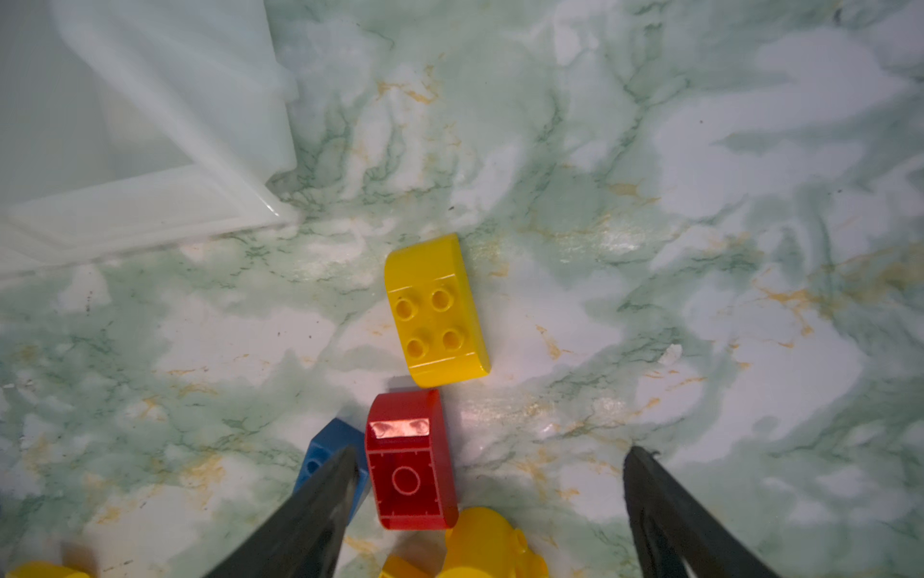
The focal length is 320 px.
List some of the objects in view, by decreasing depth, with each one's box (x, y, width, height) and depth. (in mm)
yellow toy brick: [437, 507, 112, 71]; 147 mm
red toy brick: [365, 389, 94, 141]; 142 mm
yellow toy brick: [385, 234, 105, 154]; 132 mm

